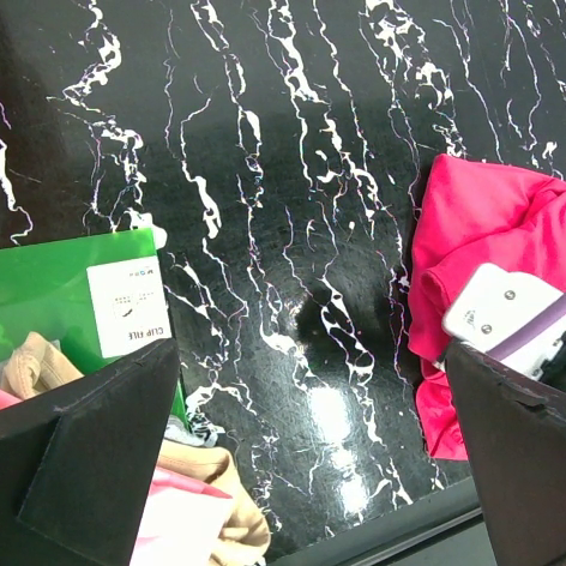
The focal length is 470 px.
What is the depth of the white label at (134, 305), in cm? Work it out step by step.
Real size ≈ 5.2 cm
Endpoints: (95, 313), (164, 300)
Size in pixels = √((164 - 95)² + (313 - 300)²) = 70 px
Depth = focal length · real size / size in pixels = 470 · 5.2 / 70 = 34.9 cm
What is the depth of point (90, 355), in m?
0.350
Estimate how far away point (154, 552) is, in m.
0.289
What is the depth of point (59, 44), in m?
0.365
